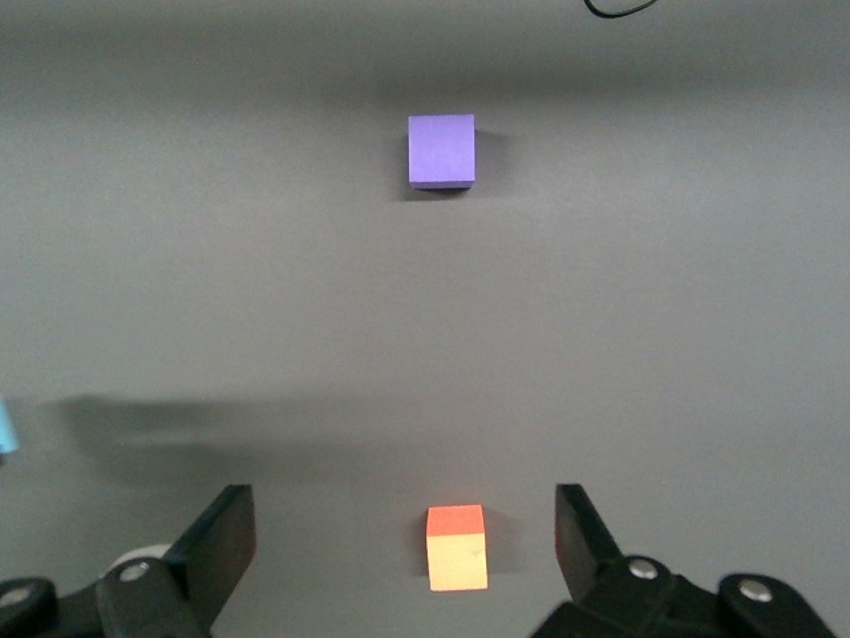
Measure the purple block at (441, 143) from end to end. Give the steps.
Actual size ≈ 6.4 cm
Opposite edges: (440, 116), (443, 188)
Size in the image = √((443 − 440)² + (188 − 116)²) = 72 px
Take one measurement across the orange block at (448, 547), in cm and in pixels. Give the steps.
Actual size ≈ 5.9 cm
Opposite edges: (428, 549), (485, 546)
Size in the image = √((485 − 428)² + (549 − 546)²) = 57 px
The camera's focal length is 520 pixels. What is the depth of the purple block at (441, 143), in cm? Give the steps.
Depth = focal length × actual size ÷ size in the image = 520 × 6.4 ÷ 72 = 46.2 cm
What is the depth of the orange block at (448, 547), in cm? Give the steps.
Depth = focal length × actual size ÷ size in the image = 520 × 5.9 ÷ 57 = 53.8 cm
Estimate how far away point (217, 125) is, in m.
0.534
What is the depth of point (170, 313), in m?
0.563
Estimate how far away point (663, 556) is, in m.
0.583
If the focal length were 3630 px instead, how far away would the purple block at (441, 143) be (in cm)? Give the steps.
Depth = focal length × actual size ÷ size in the image = 3630 × 6.4 ÷ 72 = 322.7 cm
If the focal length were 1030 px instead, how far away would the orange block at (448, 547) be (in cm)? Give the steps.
Depth = focal length × actual size ÷ size in the image = 1030 × 5.9 ÷ 57 = 106.6 cm
